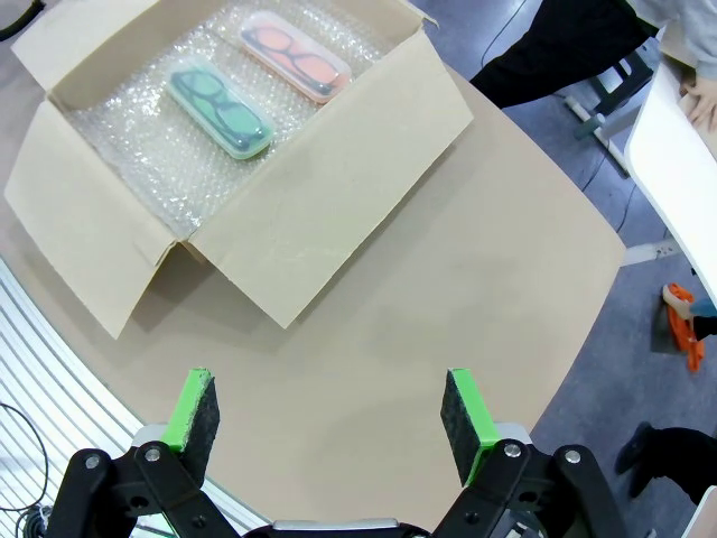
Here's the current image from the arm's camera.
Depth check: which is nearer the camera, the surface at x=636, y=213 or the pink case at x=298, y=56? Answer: pink case at x=298, y=56
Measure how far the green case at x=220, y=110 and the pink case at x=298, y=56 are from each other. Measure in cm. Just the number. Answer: 12.0
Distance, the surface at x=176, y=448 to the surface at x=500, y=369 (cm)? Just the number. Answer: 44.2
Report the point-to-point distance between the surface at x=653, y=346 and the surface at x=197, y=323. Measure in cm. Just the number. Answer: 204.7
